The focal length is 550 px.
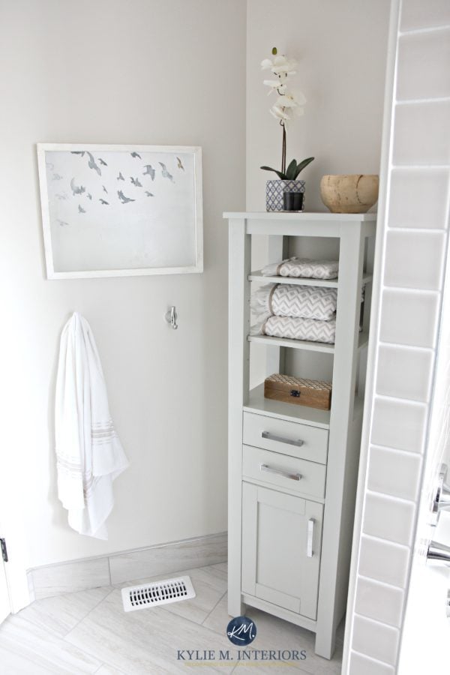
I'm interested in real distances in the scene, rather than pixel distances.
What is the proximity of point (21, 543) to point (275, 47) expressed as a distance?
6.67 feet

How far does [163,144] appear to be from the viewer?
194 centimetres

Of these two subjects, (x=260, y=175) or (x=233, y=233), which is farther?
(x=260, y=175)

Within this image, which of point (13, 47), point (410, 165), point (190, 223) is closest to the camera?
point (410, 165)

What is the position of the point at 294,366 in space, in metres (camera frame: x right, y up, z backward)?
(0.27, -0.11, -2.12)

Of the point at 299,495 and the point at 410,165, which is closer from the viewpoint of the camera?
the point at 410,165

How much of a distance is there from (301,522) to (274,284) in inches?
31.7

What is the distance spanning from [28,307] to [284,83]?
1144 millimetres

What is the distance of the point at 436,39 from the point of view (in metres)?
0.65

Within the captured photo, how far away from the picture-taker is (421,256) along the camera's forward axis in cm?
72

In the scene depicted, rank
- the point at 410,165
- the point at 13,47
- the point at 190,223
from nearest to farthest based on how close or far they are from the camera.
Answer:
1. the point at 410,165
2. the point at 13,47
3. the point at 190,223

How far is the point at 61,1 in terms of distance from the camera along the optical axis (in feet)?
5.66

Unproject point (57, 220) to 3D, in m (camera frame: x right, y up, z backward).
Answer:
(-0.57, 0.40, -1.86)

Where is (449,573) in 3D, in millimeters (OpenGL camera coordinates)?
(502, -527, -1221)

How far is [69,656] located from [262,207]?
5.77 ft

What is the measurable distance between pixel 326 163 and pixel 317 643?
5.44ft

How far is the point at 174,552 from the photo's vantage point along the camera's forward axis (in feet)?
7.57

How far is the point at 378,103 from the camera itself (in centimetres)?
175

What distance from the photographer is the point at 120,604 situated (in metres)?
2.13

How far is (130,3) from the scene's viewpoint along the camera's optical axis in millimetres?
1803

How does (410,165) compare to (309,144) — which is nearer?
(410,165)

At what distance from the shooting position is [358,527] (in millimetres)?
850

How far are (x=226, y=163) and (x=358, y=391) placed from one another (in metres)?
0.97
